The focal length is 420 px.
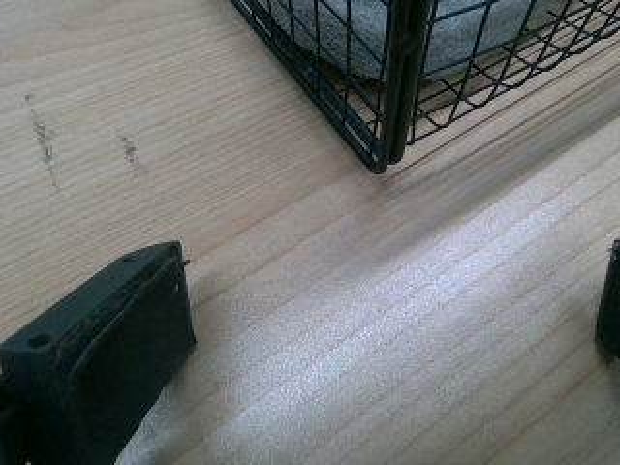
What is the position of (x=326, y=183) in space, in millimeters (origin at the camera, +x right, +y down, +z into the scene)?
(5, -14, 118)

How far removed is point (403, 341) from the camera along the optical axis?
9.6 cm

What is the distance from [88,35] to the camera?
15.2cm

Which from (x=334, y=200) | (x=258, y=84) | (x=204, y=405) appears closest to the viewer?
(x=204, y=405)

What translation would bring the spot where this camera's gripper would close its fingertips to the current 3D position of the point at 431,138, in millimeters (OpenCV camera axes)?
(16, -35, 10)

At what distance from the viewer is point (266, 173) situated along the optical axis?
12.1 cm

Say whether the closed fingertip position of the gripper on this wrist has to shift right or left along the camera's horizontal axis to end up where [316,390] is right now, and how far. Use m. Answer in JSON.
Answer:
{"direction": "left", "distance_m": 0.019}

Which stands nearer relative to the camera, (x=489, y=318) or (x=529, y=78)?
(x=489, y=318)

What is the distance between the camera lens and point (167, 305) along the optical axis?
79 mm

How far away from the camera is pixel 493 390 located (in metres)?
0.090

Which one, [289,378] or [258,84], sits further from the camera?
[258,84]

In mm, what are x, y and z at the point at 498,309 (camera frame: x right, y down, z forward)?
(46, 18, 97)

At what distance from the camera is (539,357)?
92 millimetres

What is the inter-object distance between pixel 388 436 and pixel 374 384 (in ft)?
0.036

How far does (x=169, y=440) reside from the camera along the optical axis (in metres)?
0.092

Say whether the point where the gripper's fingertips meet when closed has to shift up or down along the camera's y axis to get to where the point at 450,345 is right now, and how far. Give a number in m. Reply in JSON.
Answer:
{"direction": "down", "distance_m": 0.019}

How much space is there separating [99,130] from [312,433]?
4.20 inches

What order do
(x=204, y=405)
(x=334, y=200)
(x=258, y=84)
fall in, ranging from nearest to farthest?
1. (x=204, y=405)
2. (x=334, y=200)
3. (x=258, y=84)

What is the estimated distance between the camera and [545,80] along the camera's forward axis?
12.8 centimetres

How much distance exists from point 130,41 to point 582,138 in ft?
0.492

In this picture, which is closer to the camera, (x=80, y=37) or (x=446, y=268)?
(x=446, y=268)

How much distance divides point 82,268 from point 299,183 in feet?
0.196

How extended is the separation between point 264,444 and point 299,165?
2.82 inches

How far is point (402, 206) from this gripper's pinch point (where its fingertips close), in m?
0.015

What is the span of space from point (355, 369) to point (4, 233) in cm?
9.9

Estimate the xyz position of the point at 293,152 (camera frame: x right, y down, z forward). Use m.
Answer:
(-0.004, -0.023, 0.123)

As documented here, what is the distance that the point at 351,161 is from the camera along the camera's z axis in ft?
0.395
